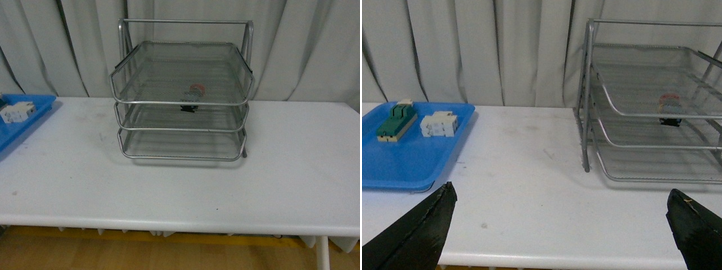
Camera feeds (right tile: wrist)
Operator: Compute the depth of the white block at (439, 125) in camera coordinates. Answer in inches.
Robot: around 23.8 inches
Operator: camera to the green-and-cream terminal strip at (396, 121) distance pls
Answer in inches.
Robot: around 24.6 inches
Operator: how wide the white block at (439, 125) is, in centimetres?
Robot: around 8.4 centimetres
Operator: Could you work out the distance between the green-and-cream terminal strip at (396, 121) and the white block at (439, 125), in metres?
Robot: around 0.115 metres
